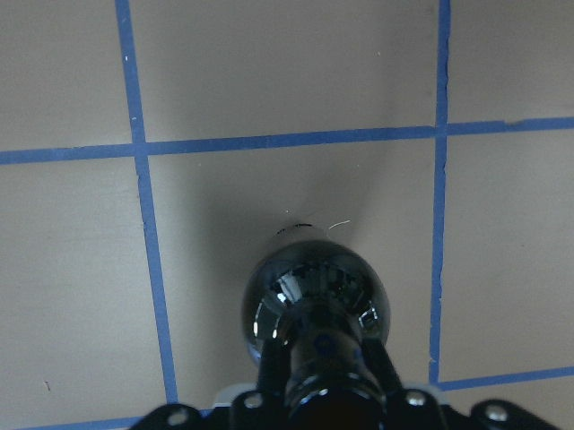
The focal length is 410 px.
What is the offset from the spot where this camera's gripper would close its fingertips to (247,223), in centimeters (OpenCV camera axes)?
(-4.8, -5.1, 18.2)

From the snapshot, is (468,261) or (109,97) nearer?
(109,97)

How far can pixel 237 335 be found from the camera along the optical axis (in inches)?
14.28

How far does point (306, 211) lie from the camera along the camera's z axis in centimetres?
34.5

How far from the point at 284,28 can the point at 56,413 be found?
1.241ft

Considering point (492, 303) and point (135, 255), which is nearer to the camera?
point (135, 255)

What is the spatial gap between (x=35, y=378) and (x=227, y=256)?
0.20 meters

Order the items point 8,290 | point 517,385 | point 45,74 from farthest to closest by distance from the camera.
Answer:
point 517,385
point 8,290
point 45,74

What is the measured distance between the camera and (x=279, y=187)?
1.110 ft

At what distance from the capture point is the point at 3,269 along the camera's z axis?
13.05 inches

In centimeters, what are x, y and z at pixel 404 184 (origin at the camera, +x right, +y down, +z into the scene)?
(9.6, -2.5, 34.8)

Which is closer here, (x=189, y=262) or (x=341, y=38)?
(x=341, y=38)

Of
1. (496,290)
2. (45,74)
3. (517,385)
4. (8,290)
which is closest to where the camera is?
(45,74)

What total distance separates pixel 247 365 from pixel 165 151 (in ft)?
0.65

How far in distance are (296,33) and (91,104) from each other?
16.4cm

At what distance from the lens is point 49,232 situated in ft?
1.08

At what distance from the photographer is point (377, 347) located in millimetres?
150

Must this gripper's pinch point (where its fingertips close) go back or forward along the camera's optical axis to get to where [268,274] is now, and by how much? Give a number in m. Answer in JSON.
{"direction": "forward", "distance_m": 0.029}

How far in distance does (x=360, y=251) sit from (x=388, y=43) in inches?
6.66

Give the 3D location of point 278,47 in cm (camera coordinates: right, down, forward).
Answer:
(-0.9, -12.7, 31.5)

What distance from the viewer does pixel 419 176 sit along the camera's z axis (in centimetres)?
34.7

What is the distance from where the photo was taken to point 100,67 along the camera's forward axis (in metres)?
0.31

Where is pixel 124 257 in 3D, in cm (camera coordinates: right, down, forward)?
(-13.6, 3.5, 33.9)

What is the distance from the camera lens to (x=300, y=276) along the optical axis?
0.18 meters

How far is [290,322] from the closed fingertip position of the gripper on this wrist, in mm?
20

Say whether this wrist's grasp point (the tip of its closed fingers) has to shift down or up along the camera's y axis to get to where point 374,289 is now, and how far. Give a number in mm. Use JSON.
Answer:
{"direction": "up", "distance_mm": 23}

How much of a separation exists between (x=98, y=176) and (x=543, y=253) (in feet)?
1.27
